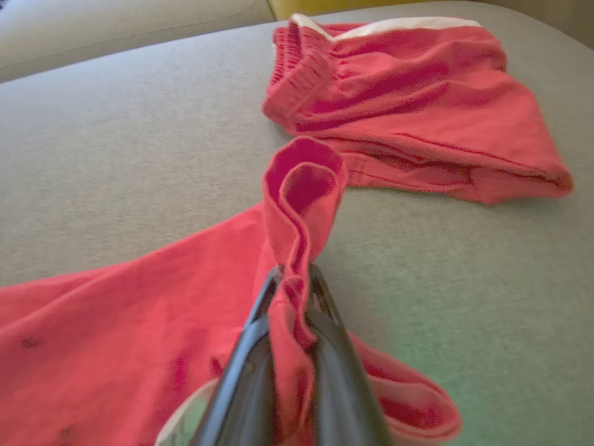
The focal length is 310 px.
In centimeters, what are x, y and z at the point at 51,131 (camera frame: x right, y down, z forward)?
(-18.9, -7.1, 23.2)

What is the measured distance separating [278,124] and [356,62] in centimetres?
6.0

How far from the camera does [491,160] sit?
0.512ft

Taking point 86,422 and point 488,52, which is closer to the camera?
point 86,422

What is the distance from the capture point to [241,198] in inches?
7.06

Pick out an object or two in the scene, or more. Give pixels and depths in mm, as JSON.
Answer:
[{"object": "garment", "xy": [109, 323], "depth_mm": 127}]

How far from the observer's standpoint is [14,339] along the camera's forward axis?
0.119 m

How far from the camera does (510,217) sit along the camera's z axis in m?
0.164

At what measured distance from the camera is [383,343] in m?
0.132

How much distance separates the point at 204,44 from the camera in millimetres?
319

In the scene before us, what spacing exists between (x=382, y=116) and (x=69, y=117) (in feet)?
0.782

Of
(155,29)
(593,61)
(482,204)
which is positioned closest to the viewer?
(482,204)

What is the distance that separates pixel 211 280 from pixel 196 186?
7.1 cm

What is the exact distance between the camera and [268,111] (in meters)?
0.189

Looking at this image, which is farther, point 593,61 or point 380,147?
point 593,61

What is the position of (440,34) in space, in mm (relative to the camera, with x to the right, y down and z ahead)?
(104, -136, 232)

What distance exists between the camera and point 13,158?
0.702 feet

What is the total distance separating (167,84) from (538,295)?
0.293 metres
